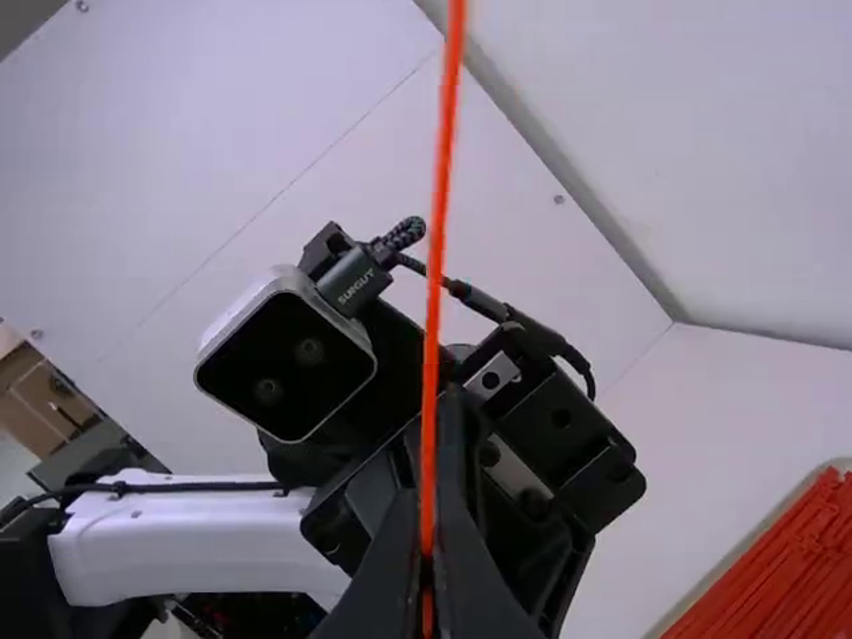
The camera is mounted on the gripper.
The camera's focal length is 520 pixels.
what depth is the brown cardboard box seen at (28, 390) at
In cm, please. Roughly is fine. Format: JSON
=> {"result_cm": 244}
